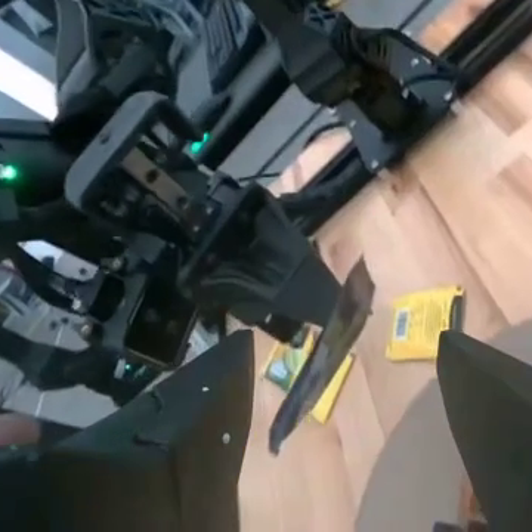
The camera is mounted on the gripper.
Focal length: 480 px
**To aim at the held sachet near [324, 355], where should the TCP go, across and up or down (centimeters)? Just the number. Count right and up as positive.**
-0.3, -4.6

**The held sachet near [324, 355]: still ahead of the fingertips after they advance 5.4 cm in the direction they face?**
yes

